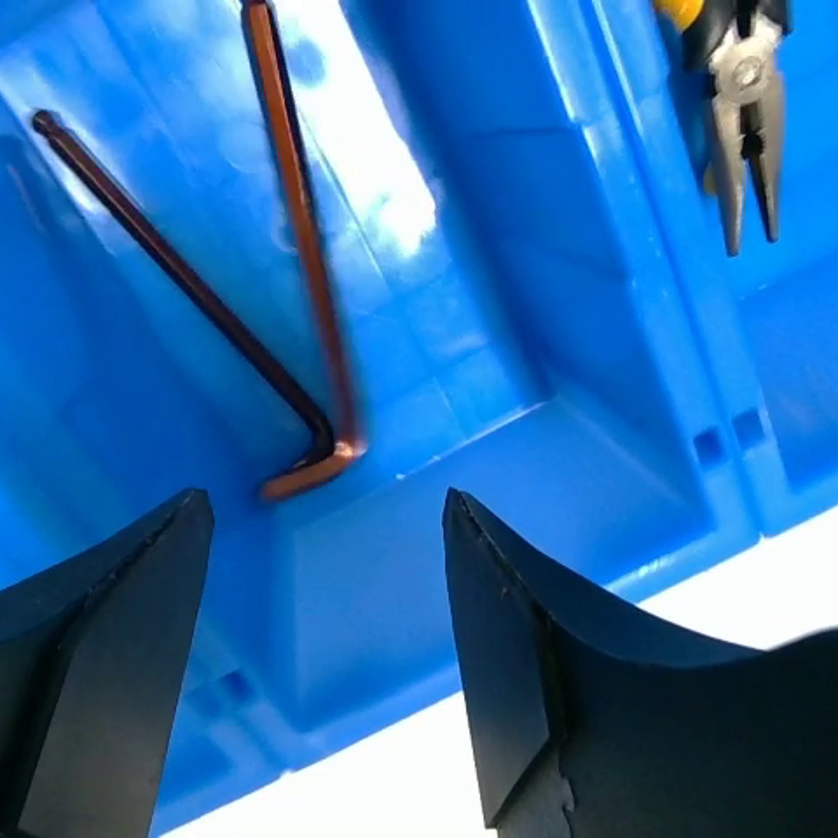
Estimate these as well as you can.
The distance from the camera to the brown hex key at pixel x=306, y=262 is ten inches.
